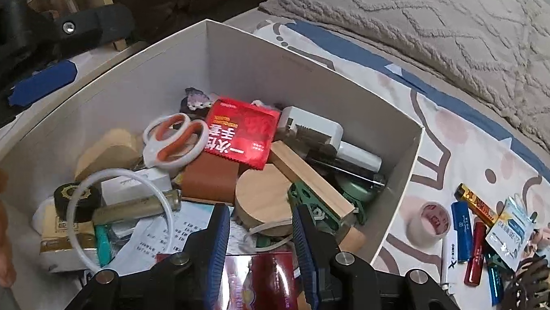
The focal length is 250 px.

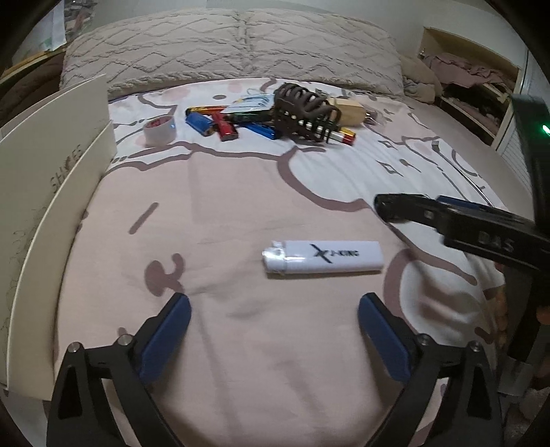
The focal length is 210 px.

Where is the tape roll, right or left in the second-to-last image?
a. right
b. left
a
